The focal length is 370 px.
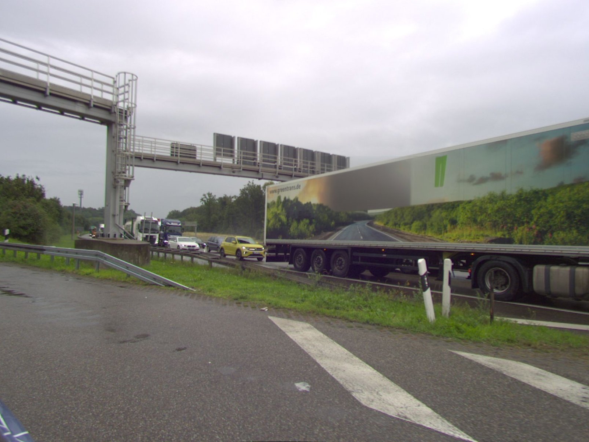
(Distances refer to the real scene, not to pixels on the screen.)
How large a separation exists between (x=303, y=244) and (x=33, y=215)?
2408 cm

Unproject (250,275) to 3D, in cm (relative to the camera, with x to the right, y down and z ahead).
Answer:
(-138, 168, 1161)

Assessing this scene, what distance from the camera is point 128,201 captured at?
68.8 feet

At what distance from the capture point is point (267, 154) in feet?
94.2

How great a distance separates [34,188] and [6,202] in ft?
11.7

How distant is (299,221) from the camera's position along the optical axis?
52.8ft

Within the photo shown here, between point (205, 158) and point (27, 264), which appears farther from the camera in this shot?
point (205, 158)

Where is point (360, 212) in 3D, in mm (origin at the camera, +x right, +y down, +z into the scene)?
(2360, -287, 13089)

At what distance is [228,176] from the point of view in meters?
25.9

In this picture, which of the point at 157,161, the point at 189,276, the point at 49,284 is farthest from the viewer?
the point at 157,161

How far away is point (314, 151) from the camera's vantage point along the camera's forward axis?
3115 cm

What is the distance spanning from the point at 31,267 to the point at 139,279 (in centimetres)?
638

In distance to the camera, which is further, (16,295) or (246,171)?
(246,171)

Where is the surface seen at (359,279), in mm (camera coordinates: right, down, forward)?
(2354, 2040, 13268)

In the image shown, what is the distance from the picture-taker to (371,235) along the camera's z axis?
12611 mm

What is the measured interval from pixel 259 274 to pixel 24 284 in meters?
6.15

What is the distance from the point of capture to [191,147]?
25.0m

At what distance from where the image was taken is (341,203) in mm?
13959

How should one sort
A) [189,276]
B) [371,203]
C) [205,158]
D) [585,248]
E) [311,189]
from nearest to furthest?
[585,248] < [189,276] < [371,203] < [311,189] < [205,158]

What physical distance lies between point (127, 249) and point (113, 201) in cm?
263

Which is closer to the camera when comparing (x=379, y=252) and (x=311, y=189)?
(x=379, y=252)

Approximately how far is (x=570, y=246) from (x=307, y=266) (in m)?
9.40

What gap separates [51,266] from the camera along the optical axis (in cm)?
1306
